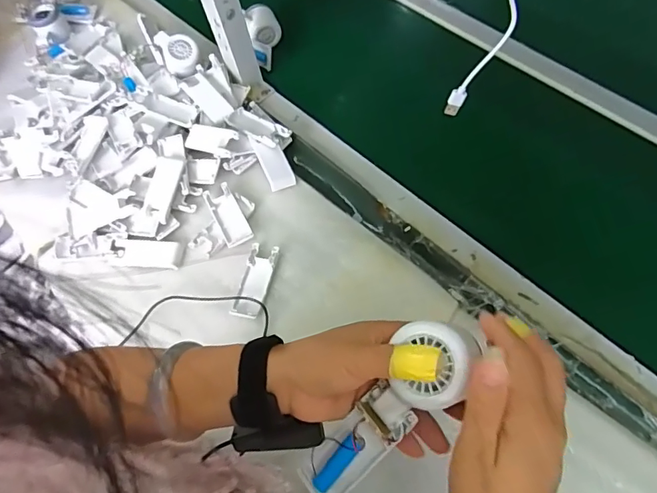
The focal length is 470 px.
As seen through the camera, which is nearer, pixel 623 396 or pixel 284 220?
pixel 623 396

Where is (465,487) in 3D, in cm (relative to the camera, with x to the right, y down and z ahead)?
(7.7, 13.5, 26.5)

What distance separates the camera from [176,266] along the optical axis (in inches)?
25.75

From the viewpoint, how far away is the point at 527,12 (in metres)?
0.831

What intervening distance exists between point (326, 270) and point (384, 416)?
0.320m

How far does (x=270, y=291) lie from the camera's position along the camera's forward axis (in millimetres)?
633

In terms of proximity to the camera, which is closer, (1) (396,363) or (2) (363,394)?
(1) (396,363)

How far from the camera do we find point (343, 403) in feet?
1.141

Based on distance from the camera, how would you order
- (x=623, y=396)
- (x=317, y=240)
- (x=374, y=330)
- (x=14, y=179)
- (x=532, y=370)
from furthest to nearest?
(x=14, y=179) → (x=317, y=240) → (x=623, y=396) → (x=374, y=330) → (x=532, y=370)

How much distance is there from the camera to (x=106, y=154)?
0.724 metres

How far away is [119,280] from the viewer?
675mm

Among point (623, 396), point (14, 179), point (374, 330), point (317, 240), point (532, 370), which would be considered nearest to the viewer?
point (532, 370)

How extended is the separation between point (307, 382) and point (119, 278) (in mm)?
457

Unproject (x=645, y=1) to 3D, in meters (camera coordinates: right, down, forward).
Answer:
(0.564, -0.437, 0.841)

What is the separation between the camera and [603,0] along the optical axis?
2.801 ft

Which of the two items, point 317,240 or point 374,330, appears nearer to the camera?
point 374,330

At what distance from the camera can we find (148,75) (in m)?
0.803

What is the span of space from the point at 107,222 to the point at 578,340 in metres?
0.643

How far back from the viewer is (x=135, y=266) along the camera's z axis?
0.663 m

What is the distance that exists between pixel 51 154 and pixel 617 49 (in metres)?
0.956

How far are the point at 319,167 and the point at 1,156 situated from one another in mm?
510

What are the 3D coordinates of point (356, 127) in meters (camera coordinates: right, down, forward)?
(0.048, -0.201, 0.800)

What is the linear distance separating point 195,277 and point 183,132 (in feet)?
0.789
